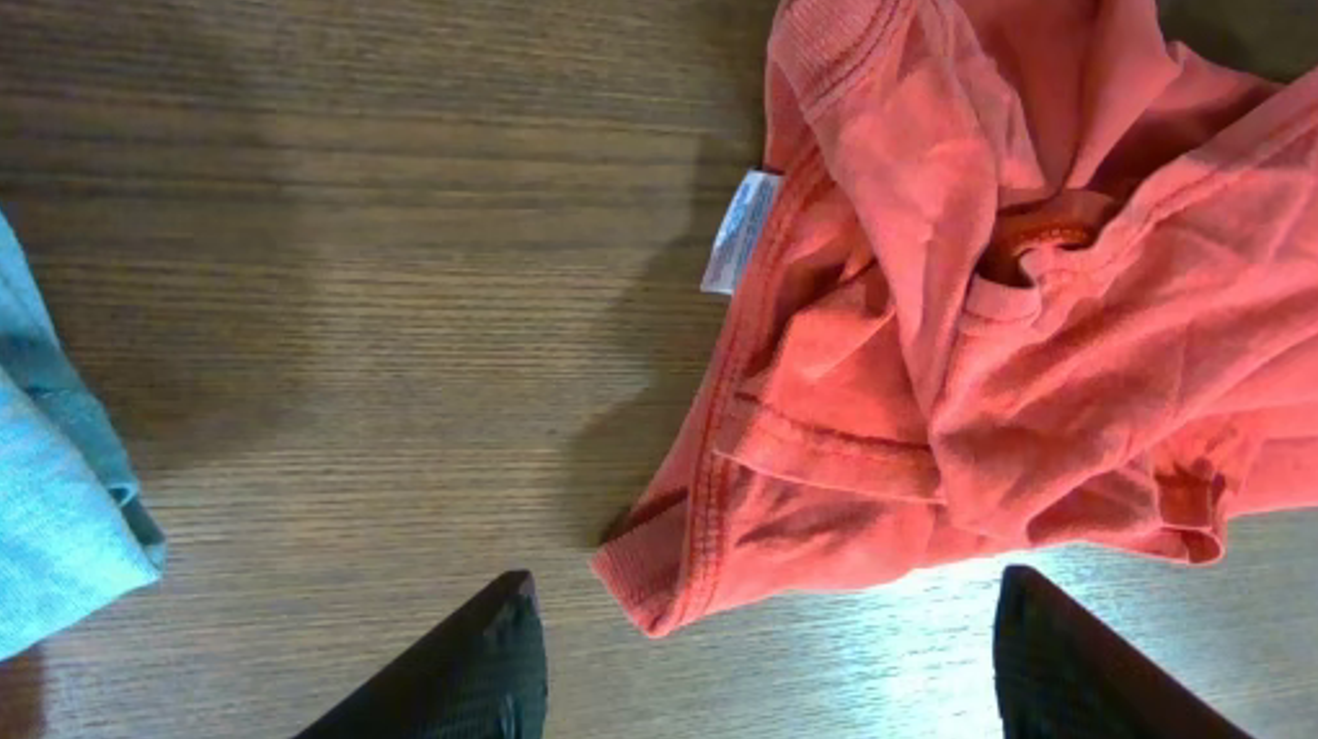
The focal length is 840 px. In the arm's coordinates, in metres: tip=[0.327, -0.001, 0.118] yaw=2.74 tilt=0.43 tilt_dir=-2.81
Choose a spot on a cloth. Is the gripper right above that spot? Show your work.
Cloth: at (1102, 332)
Spot straight below the gripper: (608, 361)
Gap right in the image ≈ 0.121 m
Gap up in the image ≈ 0.009 m
Image right, in the arm's axes = (cos(yaw), sin(yaw)) = (cos(2.74), sin(2.74)) = (-0.920, 0.391)
Image up, in the arm's axes = (-sin(yaw), cos(yaw)) = (-0.391, -0.920)
Move = gap right × image right + gap up × image up = 0.121 × (-0.920, 0.391) + 0.009 × (-0.391, -0.920) = (-0.115, 0.039) m
Target = tip + move = (0.327, -0.001) + (-0.115, 0.039) = (0.212, 0.038) m
Distance to move = √((-0.115)² + 0.039²) = 0.121 m
Lined up (within 0.02 m)? 0.121 ≥ 0.02, so no
